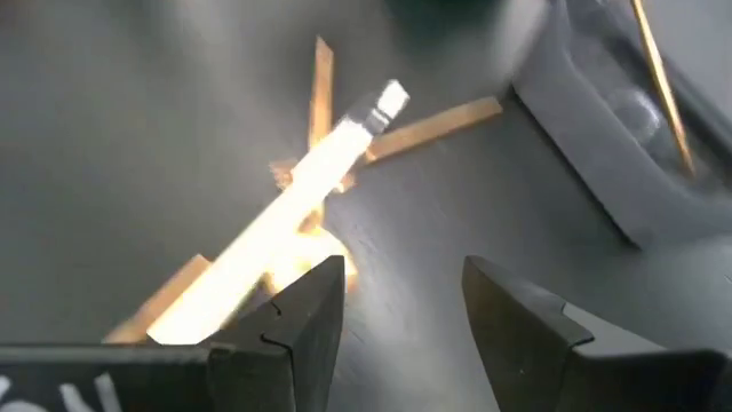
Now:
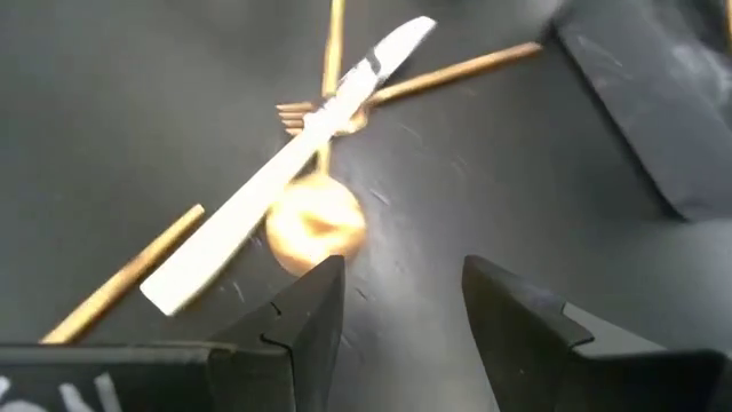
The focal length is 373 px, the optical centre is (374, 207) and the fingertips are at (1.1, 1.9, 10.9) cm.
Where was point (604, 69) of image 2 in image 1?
[557, 120]
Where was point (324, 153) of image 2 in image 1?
[319, 211]
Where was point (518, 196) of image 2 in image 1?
[495, 237]
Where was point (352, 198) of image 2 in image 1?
[343, 247]
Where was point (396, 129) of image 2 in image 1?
[383, 186]
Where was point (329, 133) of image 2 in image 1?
[322, 192]
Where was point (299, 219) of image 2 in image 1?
[296, 267]
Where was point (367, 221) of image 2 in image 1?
[357, 267]
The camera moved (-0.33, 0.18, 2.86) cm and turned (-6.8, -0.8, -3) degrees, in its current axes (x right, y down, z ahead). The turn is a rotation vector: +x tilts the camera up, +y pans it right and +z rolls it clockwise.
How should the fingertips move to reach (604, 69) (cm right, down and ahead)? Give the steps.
Match in image 1: (557, 120)
Lens distortion: small
Corrected for the turn = (557, 120) rotated by (6.8, 0.8, 3) degrees = (576, 81)
Disparity in x = 576 - 604 = -28 px
Pixels from centre = 576 - 374 = 202 px
Depth = (focal length * move right - pixels from centre * move ahead) / disparity = (373 * (-0.33) - 202 * 2.86) / (-28) = (-123.09 - 577.72) / (-28) = -700.81 / (-28) = 25.0 cm
Right of the camera ~ 15.6 cm
Down from the camera ~ -9.3 cm
From the fingertips = (right, down, depth) - fingertips = (15.6, -9.3, 25.0) - (1.1, 1.9, 10.9) = (14.5, -11.2, 14.1) cm
Would the fingertips close on that exact spot? no
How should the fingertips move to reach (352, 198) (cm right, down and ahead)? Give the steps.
Match in image 1: (343, 247)
Lens distortion: small
Corrected for the turn = (343, 247) rotated by (6.8, 0.8, 3) degrees = (348, 201)
Disparity in x = 348 - 352 = -4 px, too small to triangulate
Depth by eye ~ 19.5 cm
Right of the camera = (x - centre x) * depth / focal length = (352 - 374) * 19.5 / 373 = -1.2 cm
Down from the camera = (y - centre y) * depth / focal length = (198 - 207) * 19.5 / 373 = -0.5 cm
From the fingertips = (right, down, depth) - fingertips = (-1.2, -0.5, 19.5) - (1.1, 1.9, 10.9) = (-2.3, -2.4, 8.6) cm
Would the fingertips close on that exact spot? no
